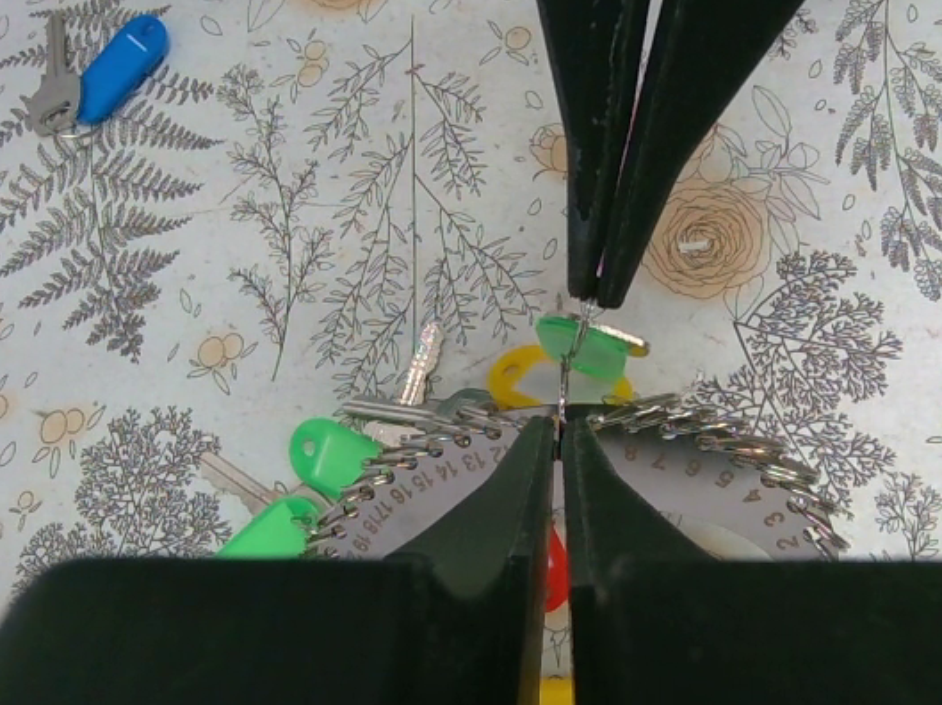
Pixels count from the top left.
length the blue-tagged key please
about 0.046 m
Depth-wise, which is further back, the green tag seen at (328, 451) or the blue-tagged key?
the blue-tagged key
The green tag seen at (328, 451) from the blue-tagged key seen at (138, 48), distance?
about 0.174 m
